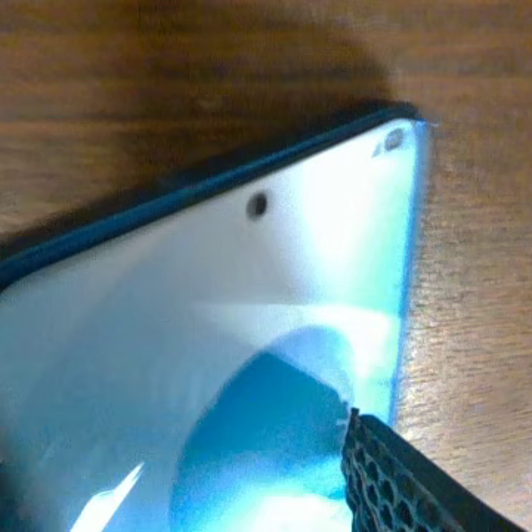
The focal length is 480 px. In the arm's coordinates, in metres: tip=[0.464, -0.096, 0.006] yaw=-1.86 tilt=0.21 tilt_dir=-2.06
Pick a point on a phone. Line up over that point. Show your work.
Phone: at (178, 334)
Where the gripper would land: (222, 415)
Gap right in the image ≈ -0.008 m
Gap up in the image ≈ 0.021 m
Image right, in the arm's axes = (cos(yaw), sin(yaw)) = (cos(-1.86), sin(-1.86)) = (-0.285, -0.958)
Image up, in the arm's axes = (-sin(yaw), cos(yaw)) = (0.958, -0.285)
Move = gap right × image right + gap up × image up = -0.008 × (-0.285, -0.958) + 0.021 × (0.958, -0.285) = (0.022, 0.002) m
Goal = tip + move = (0.464, -0.096) + (0.022, 0.002) = (0.486, -0.094) m
Length of the move = √(0.022² + 0.002²) = 0.022 m
Lined up already (within 0.02 m)? 0.022 ≥ 0.02, so no
